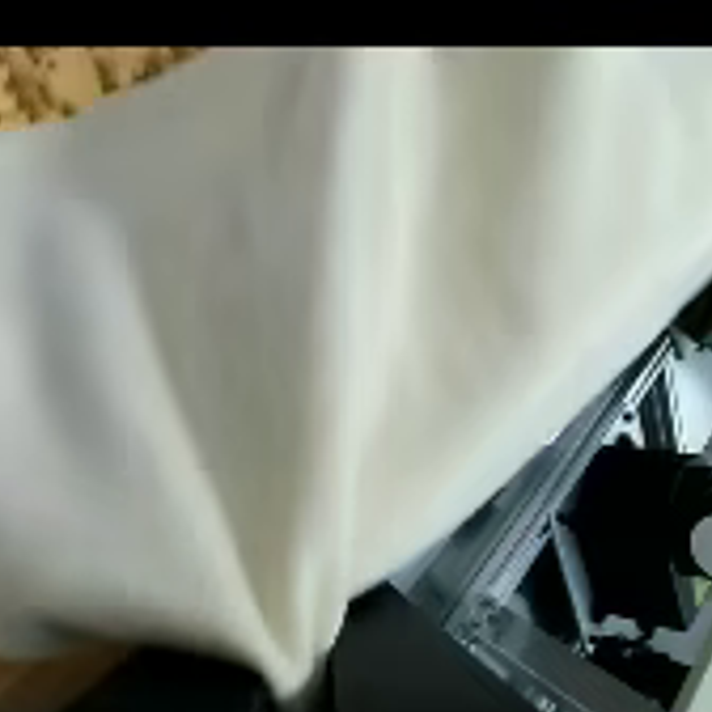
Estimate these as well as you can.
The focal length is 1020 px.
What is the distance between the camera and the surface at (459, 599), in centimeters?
68cm.
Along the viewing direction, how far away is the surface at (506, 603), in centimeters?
71cm.
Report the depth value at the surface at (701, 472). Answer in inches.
29in.
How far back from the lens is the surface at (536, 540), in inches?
29in.
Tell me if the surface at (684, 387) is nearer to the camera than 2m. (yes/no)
Yes.
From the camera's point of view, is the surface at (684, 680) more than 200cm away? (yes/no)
No.
